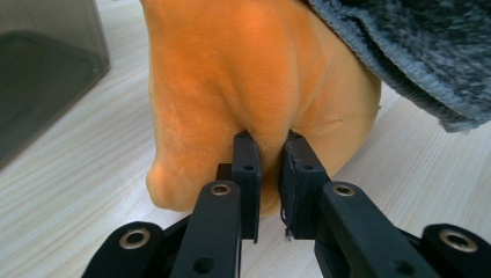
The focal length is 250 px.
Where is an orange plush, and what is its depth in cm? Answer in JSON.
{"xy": [256, 72], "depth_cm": 10.1}
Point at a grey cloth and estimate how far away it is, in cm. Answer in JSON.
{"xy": [419, 41], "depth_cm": 9.7}
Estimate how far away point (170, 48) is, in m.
0.093
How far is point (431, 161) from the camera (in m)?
0.197
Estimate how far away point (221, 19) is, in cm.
10.1
